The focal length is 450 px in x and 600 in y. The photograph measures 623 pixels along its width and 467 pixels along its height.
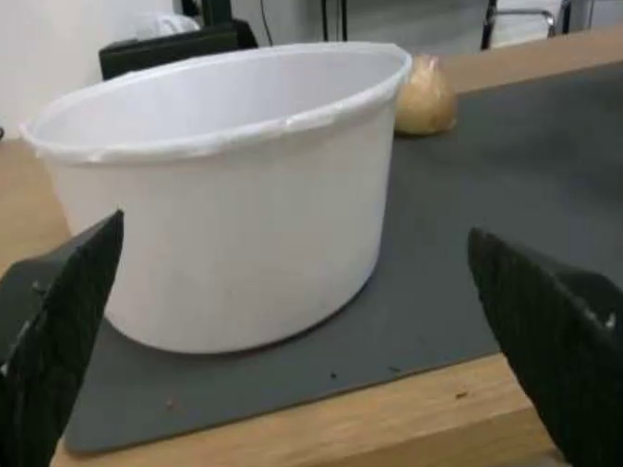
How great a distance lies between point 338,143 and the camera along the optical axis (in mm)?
196

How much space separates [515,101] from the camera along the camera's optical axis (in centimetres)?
55.0

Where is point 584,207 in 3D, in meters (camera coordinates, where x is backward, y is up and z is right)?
(-0.324, 0.013, 0.183)

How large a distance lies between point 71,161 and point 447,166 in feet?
1.030

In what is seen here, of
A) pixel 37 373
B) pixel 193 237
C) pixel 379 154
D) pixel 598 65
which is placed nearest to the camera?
pixel 37 373

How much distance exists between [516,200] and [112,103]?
29.9 cm

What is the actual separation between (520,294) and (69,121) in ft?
0.904

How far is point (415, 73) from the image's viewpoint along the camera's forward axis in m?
0.471

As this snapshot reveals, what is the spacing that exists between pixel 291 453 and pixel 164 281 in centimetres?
8.1

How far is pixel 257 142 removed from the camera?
17.4 centimetres

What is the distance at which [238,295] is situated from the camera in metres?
0.207

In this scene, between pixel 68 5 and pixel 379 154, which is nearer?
pixel 379 154

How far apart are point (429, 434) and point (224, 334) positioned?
9.7 cm

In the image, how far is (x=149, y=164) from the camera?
173 millimetres

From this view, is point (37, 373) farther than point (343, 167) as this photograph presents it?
No

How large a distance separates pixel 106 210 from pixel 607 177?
1.156 ft

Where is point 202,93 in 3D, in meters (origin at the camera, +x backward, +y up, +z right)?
(-0.365, 0.087, -0.090)

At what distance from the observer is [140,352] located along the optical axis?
232mm

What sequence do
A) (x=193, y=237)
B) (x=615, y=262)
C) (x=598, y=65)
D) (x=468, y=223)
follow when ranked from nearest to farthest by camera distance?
1. (x=193, y=237)
2. (x=615, y=262)
3. (x=468, y=223)
4. (x=598, y=65)

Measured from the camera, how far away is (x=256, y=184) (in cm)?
18.4

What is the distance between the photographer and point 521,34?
2.393 meters

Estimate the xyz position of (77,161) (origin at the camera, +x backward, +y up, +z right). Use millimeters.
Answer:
(-176, 22, -97)

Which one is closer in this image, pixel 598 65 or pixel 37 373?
pixel 37 373
